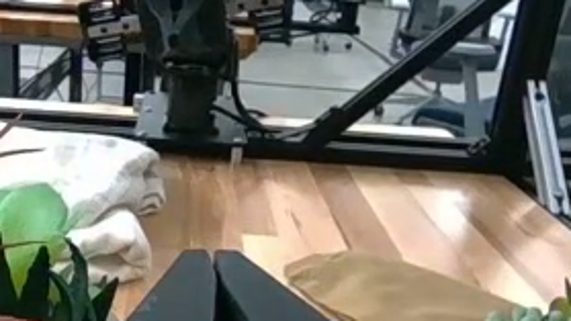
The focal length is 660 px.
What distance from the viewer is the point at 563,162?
82.9 centimetres

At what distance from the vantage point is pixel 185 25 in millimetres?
652

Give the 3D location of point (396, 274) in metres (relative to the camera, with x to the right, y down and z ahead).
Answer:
(0.080, 0.086, 0.521)

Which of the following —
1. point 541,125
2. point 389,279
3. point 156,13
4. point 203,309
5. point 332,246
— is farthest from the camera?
point 541,125

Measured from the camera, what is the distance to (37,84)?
1.92 meters

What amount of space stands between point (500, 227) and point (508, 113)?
0.18 metres

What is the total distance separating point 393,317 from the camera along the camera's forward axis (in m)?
0.47

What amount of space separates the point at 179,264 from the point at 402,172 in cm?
69.5

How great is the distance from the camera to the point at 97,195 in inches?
20.56

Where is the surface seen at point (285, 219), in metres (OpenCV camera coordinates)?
(-0.002, 0.054, 0.613)

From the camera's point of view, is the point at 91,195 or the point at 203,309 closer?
the point at 203,309

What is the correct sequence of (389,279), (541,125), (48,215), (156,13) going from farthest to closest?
(541,125), (156,13), (389,279), (48,215)

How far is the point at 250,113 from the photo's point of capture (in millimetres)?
866

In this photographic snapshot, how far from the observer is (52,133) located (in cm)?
63.1

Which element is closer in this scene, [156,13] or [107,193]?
[107,193]

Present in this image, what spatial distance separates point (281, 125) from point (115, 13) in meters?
0.25

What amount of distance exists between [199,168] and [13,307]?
558 millimetres

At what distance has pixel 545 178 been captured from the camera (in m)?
0.74

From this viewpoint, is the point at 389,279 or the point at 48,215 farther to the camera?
the point at 389,279

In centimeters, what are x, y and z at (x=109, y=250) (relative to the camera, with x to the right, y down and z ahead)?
(-12.8, 6.5, 46.6)

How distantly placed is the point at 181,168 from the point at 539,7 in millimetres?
414

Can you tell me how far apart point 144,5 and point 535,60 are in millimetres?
423

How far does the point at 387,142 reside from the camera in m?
0.83
